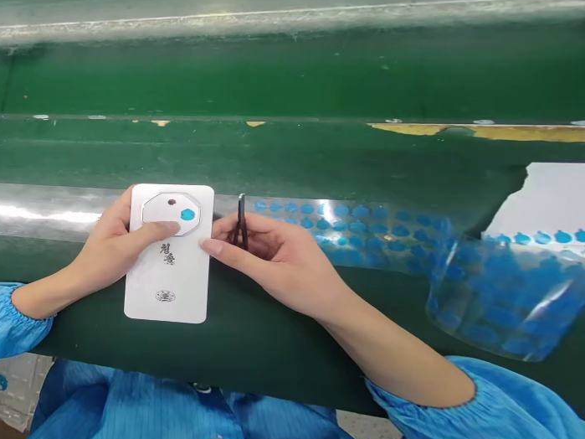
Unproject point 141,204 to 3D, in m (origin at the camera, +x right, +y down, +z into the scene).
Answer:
(-0.112, -0.015, 0.225)

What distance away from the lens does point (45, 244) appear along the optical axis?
9.48 inches

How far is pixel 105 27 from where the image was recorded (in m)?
0.286

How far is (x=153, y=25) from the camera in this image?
0.315m

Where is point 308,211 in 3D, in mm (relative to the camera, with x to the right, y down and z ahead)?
(17, -11, 367)

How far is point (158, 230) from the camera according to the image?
0.686 feet

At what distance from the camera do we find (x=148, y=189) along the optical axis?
0.227 metres

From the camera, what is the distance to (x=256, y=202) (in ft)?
1.143

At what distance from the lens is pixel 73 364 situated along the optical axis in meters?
0.305

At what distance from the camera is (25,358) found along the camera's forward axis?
1.692 feet

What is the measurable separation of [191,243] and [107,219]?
0.084 m

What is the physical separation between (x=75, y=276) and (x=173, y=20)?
0.446 meters

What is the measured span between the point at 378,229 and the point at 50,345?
39.4 cm

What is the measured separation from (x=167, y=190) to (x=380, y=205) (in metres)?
0.222

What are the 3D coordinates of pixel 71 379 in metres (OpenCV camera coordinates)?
(-0.240, 0.284, 0.285)

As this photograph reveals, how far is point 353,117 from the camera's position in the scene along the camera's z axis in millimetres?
405

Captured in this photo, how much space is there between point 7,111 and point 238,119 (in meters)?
0.307
